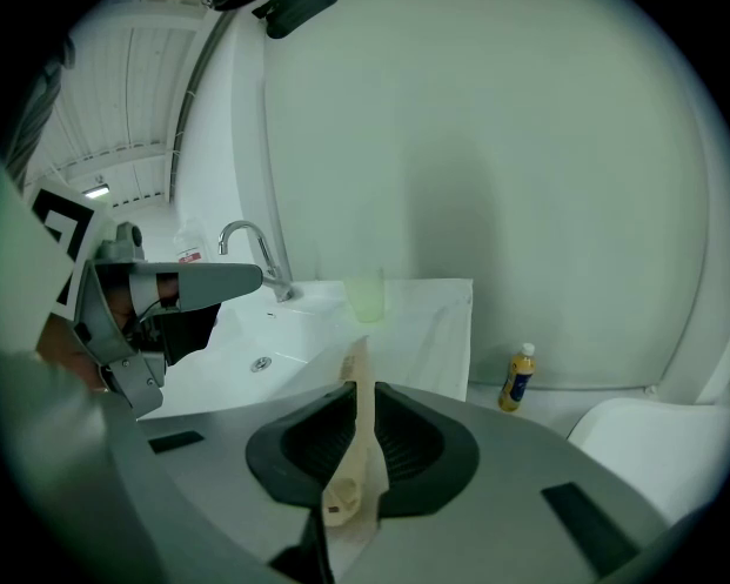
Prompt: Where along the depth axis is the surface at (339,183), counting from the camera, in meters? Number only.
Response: 0.519

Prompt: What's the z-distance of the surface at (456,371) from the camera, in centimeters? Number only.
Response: 17.6

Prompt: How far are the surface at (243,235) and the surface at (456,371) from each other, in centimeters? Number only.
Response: 87.3

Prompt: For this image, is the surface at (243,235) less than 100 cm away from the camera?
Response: yes

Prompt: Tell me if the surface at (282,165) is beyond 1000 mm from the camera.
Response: no

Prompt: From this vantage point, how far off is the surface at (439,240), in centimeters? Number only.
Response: 42.8

